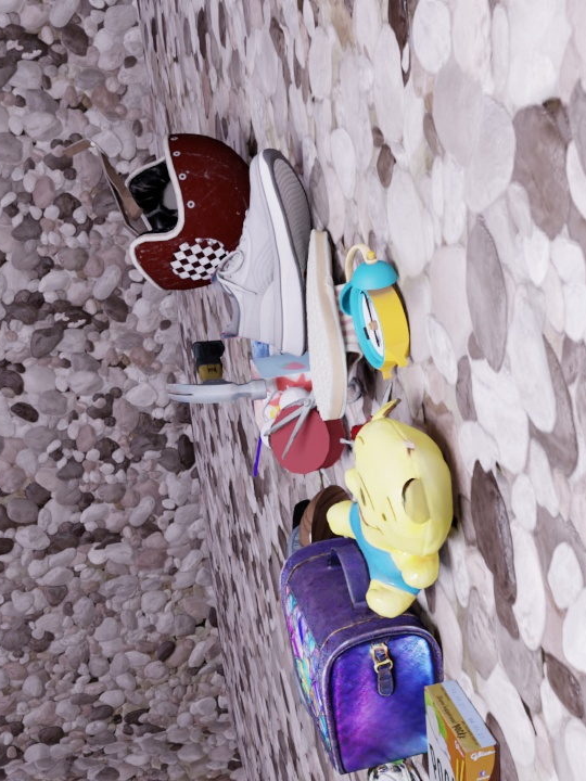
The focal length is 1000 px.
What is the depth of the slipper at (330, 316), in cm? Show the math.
Edge pixels: (324, 231), (332, 420)
Actual span across the line of sight ≈ 20.9 cm
Span in pixels = sqrt((332 - 324)^2 + (420 - 231)^2) = 189 px
Distance = focal length * actual span / span in pixels = 1000 * 20.9 / 189 = 110.6 cm
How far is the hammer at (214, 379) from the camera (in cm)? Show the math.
Edge pixels: (166, 389), (269, 379)
Actual span across the line of sight ≈ 13.8 cm
Span in pixels = sqrt((269 - 166)^2 + (389 - 379)^2) = 103 px
Distance = focal length * actual span / span in pixels = 1000 * 13.8 / 103 = 134.0 cm
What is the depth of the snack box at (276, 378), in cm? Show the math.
Edge pixels: (255, 345), (268, 432)
Actual span across the line of sight ≈ 11.3 cm
Span in pixels = sqrt((268 - 255)^2 + (432 - 345)^2) = 88 px
Distance = focal length * actual span / span in pixels = 1000 * 11.3 / 88 = 128.4 cm
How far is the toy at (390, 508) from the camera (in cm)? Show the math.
Edge pixels: (427, 435), (368, 607)
Actual span across the line of sight ≈ 16.8 cm
Span in pixels = sqrt((427 - 368)^2 + (607 - 435)^2) = 182 px
Distance = focal length * actual span / span in pixels = 1000 * 16.8 / 182 = 92.3 cm
